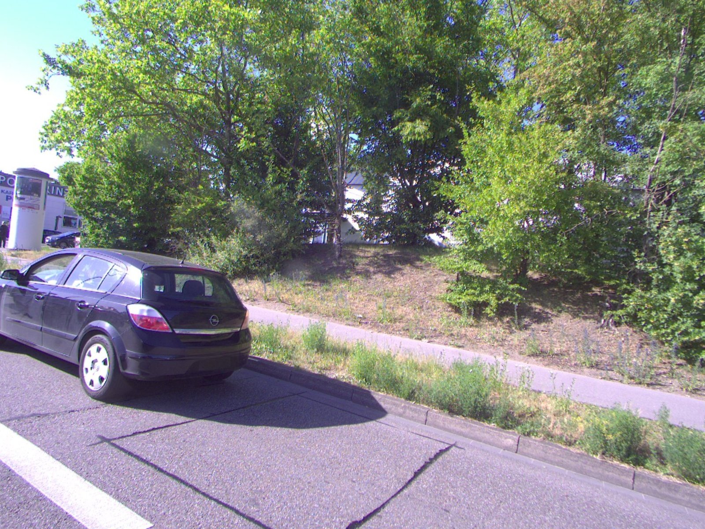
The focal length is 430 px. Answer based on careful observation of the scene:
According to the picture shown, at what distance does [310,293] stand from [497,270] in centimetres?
555

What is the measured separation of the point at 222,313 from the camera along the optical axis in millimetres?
4606

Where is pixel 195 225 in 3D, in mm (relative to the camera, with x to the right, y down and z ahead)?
(-6103, -1470, 16893)

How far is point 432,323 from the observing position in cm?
1028

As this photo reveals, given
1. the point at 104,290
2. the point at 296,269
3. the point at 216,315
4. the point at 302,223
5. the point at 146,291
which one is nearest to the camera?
the point at 146,291

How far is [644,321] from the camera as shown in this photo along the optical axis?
9675mm

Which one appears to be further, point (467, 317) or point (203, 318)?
point (467, 317)

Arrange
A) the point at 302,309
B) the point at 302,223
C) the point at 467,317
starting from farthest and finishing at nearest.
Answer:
the point at 302,223, the point at 302,309, the point at 467,317

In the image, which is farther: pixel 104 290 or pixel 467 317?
pixel 467 317

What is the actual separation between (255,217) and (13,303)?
972cm

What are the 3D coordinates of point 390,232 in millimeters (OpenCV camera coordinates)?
(1416, -1130, 16215)

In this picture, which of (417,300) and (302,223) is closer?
(417,300)

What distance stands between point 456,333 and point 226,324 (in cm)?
641

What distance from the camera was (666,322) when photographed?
7991 mm

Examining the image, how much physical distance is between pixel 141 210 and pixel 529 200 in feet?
46.4

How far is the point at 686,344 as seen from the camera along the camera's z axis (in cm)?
833

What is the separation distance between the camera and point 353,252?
15.9 metres

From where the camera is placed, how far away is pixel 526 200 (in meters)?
9.27

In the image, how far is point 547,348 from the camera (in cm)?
898

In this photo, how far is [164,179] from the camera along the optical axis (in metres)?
17.4

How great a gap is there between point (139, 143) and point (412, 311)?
1355 centimetres

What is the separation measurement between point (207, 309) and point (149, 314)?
56 centimetres

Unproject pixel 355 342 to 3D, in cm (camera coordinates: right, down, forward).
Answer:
(6, 131, 753)
